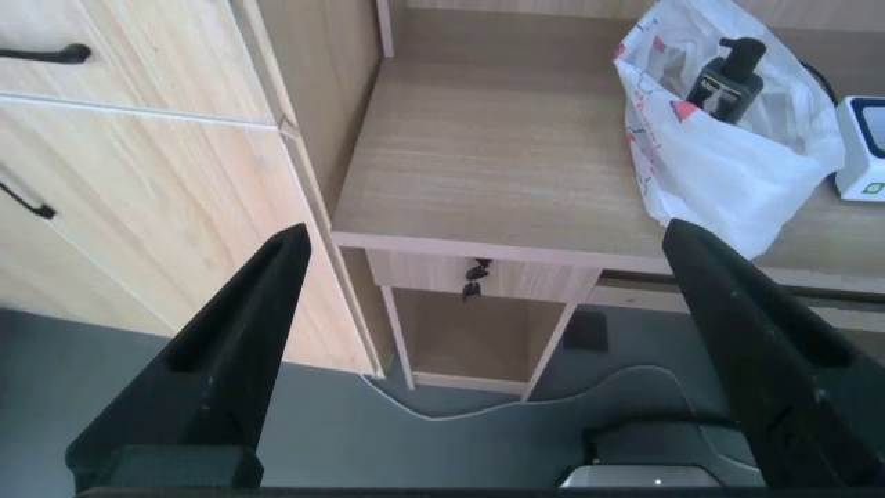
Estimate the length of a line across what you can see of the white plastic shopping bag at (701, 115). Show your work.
Actual span ≈ 27.1 cm
Opposite edges: (623, 44), (800, 205)
Span in the image = √((800 - 623)² + (205 - 44)²) = 239 px
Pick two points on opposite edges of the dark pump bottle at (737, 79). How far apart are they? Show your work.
Actual span ≈ 6.2 cm
Opposite edges: (710, 62), (758, 92)
Span in the image = √((758 - 710)² + (92 - 62)²) = 57 px
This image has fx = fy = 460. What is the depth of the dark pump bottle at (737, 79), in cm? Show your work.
Depth = focal length × actual span / span in the image = 460 × 6.2 / 57 = 50.0 cm
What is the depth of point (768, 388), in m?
0.088
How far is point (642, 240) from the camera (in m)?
0.511
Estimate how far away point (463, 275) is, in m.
0.580
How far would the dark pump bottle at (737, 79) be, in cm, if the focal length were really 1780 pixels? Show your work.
Depth = focal length × actual span / span in the image = 1780 × 6.2 / 57 = 193.6 cm
